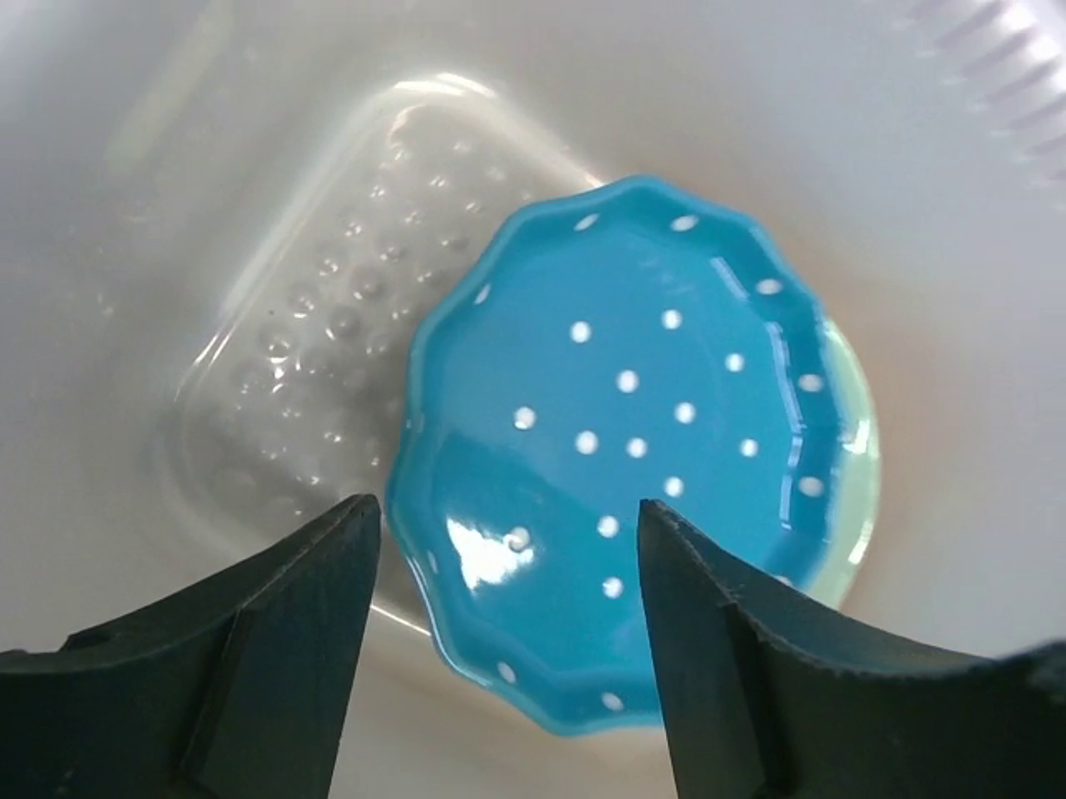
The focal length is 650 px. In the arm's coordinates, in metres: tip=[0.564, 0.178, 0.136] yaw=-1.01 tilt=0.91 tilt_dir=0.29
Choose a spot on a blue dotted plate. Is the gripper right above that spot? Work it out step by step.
Blue dotted plate: pixel (627, 350)
Where the gripper would land: (452, 487)
Error right in the picture ≈ 0.064 m
Error up in the picture ≈ 0.046 m
Picture right, in the arm's axes = (cos(yaw), sin(yaw)) = (cos(-1.01), sin(-1.01)) = (0.532, -0.847)
Picture up, in the arm's axes = (-sin(yaw), cos(yaw)) = (0.847, 0.532)
Move = error right × picture right + error up × picture up = 0.064 × (0.532, -0.847) + 0.046 × (0.847, 0.532) = (0.073, -0.030) m
New position = tip + move = (0.564, 0.178) + (0.073, -0.030) = (0.637, 0.148) m
Length of the move = √(0.073² + (-0.030)²) = 0.079 m
Lined up (within 0.02 m)? 0.079 ≥ 0.02, so no
